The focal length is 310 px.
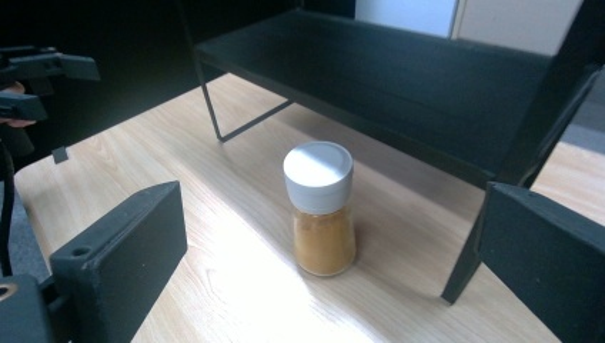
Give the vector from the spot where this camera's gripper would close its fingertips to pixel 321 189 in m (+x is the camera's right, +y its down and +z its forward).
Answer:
(0.008, 0.009, 0.160)

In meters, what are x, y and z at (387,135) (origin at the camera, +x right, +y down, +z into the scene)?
(0.075, -0.032, 0.272)

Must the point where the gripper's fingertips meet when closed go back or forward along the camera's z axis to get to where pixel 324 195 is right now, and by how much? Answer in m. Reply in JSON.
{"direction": "forward", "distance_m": 0.164}

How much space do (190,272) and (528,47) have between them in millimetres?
1631

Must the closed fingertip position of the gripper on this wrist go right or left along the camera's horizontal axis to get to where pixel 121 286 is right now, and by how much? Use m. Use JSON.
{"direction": "left", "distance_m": 0.046}

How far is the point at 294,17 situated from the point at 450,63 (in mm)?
297

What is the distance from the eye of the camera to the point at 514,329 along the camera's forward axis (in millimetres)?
307

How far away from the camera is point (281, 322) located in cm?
33.6

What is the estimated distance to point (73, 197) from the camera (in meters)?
0.521

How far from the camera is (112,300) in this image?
6.1 centimetres

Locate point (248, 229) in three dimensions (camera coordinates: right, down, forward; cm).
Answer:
(-7.4, 8.1, 43.5)

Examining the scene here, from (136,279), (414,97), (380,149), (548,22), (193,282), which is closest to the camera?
(136,279)

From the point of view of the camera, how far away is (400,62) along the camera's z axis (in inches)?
14.46

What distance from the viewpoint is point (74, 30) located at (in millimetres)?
813

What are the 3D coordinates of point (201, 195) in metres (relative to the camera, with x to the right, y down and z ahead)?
(-0.160, 0.038, 0.496)

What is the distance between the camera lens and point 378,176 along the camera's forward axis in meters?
0.488

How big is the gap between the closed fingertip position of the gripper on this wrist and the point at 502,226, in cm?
5.5

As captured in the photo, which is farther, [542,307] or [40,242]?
[40,242]

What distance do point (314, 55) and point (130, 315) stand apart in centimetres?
39.3

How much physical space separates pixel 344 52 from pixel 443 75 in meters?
0.130

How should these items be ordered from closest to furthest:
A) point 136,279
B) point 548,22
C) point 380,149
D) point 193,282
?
1. point 136,279
2. point 193,282
3. point 380,149
4. point 548,22

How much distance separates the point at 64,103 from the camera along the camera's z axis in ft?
2.908

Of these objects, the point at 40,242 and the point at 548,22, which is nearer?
the point at 40,242

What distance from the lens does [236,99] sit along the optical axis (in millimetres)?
725

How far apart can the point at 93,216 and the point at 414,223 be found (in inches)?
19.01

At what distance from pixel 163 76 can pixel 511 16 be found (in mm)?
1447

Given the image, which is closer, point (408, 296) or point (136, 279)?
point (136, 279)
